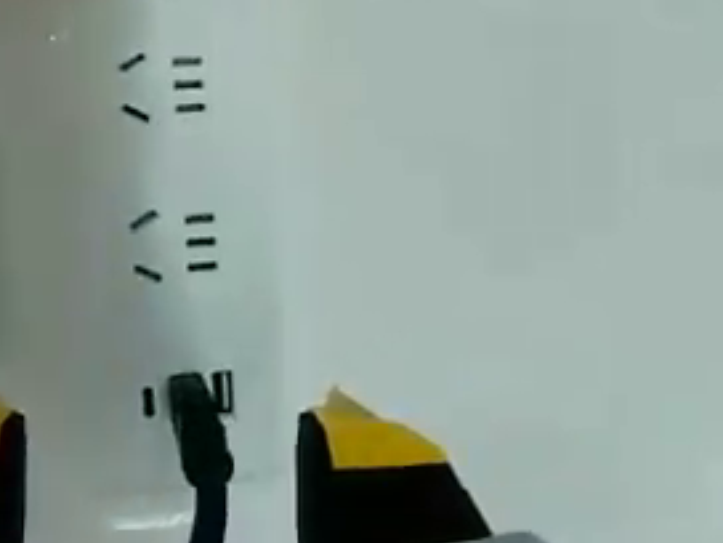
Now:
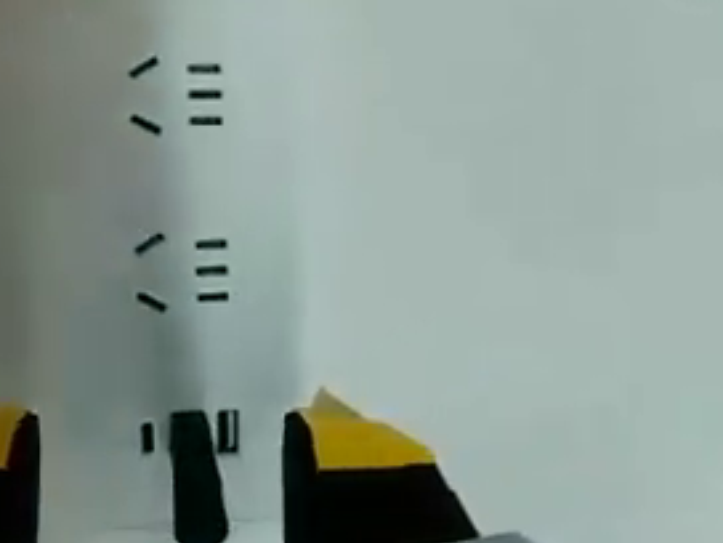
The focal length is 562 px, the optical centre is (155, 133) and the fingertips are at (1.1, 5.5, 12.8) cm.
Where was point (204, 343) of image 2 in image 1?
[196, 310]
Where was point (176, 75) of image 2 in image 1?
[162, 69]
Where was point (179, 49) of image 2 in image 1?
[164, 45]
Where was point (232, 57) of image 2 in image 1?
[212, 52]
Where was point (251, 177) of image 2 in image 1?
[232, 158]
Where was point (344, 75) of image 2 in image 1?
[313, 67]
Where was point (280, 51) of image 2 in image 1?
[256, 52]
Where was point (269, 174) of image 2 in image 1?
[249, 155]
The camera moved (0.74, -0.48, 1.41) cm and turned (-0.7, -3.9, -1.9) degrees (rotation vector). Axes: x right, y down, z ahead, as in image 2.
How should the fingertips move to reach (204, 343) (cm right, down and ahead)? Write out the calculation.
Match in image 1: (196, 310)
Lens distortion: too large to triangulate
Depth by eye ≈ 12.9 cm
Right of the camera ≈ 1.2 cm
Down from the camera ≈ 5.1 cm
From the fingertips = (right, down, depth) - fingertips = (1.2, 5.1, 12.9) - (1.1, 5.5, 12.8) = (0.1, -0.4, 0.1) cm
Would the fingertips close on that exact spot? yes
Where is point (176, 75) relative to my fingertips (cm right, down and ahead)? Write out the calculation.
Match in image 1: (162, 69)
Lens distortion: small
With the camera's turn undone = (162, 69) rotated by (0.7, 3.9, 1.9) degrees = (203, 63)
Shift in x = 203 - 176 = 27 px
Pixels from centre = 203 - 155 = 48 px
Depth = (focal length × move right - pixels from centre × move ahead) / shift = (562 × 0.74 - 48 × 1.41) / 27 = (415.88 - 67.68) / 27 = 348.2 / 27 = 12.9 cm
Right of the camera = (x - centre x) × depth / focal length = (176 - 155) × 12.9 / 562 = 0.5 cm
Down from the camera = (y - centre y) × depth / focal length = (75 - 133) × 12.9 / 562 = -1.3 cm
From the fingertips = (right, down, depth) - fingertips = (0.5, -1.3, 12.9) - (1.1, 5.5, 12.8) = (-0.6, -6.8, 0.1) cm
Would the fingertips close on that exact spot? no
